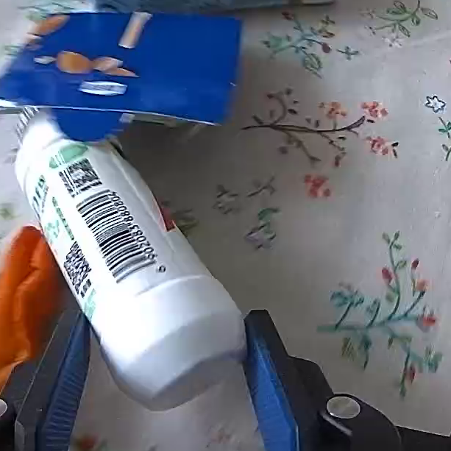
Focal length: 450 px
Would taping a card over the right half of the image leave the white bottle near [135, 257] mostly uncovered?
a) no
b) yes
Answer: b
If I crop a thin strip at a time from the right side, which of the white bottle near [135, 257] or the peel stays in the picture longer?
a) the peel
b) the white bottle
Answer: a
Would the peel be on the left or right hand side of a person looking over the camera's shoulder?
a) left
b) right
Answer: a
